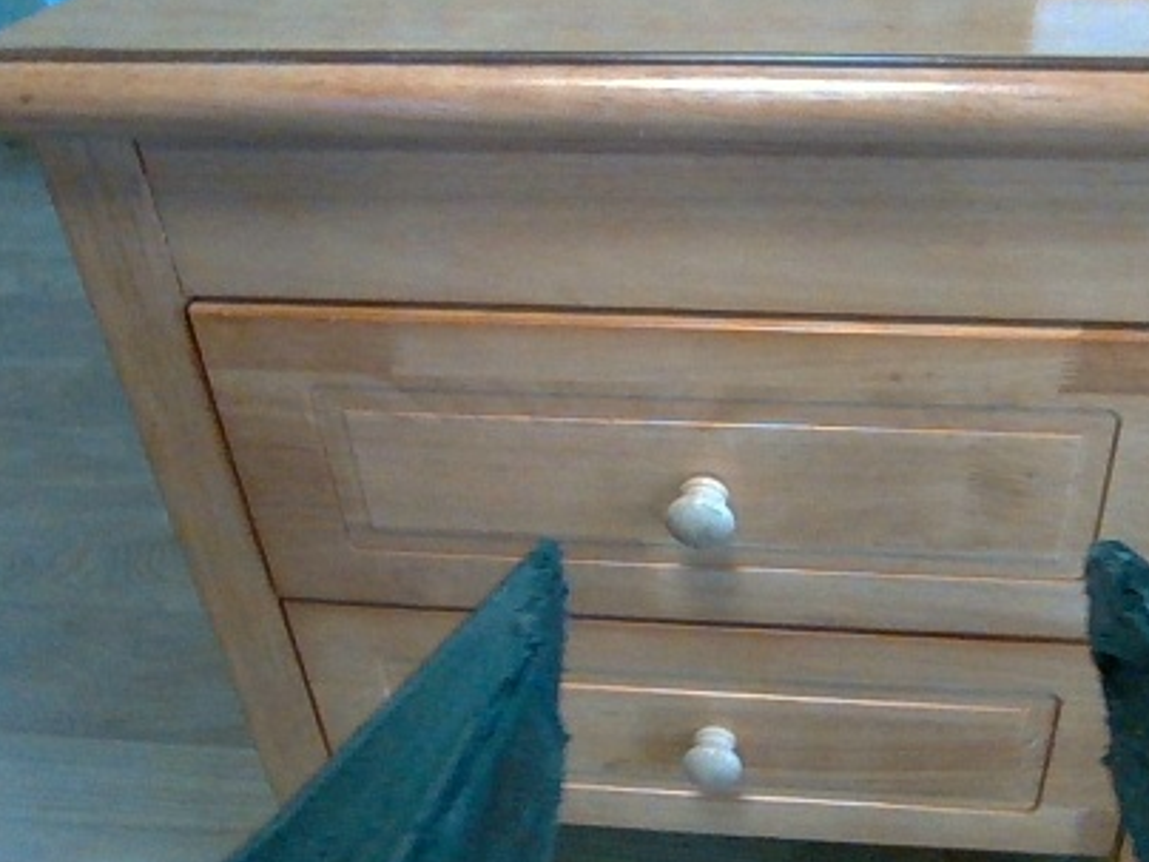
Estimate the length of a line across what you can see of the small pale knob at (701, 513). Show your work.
Real size ≈ 2.7 cm
Opposite edges: (701, 476), (701, 547)
Size in pixels = 547 - 476 = 71 px
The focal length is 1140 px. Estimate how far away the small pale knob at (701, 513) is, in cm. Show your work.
Depth = focal length * real size / size in pixels = 1140 * 2.7 / 71 = 43.4 cm
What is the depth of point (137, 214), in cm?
38.8
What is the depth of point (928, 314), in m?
0.382
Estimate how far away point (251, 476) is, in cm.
44.4
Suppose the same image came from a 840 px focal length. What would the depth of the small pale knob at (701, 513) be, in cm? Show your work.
Depth = focal length * real size / size in pixels = 840 * 2.7 / 71 = 31.9 cm
